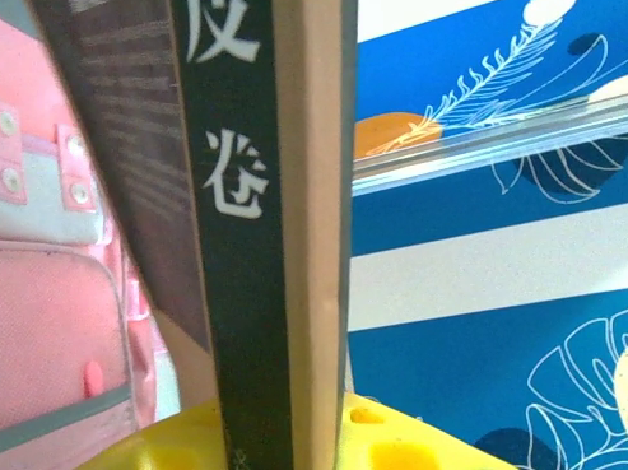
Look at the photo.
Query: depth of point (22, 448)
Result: 22.5 cm.
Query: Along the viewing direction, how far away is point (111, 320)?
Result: 30.8 cm.
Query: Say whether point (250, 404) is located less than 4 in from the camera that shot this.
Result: Yes.
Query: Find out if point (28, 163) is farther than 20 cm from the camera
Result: Yes.
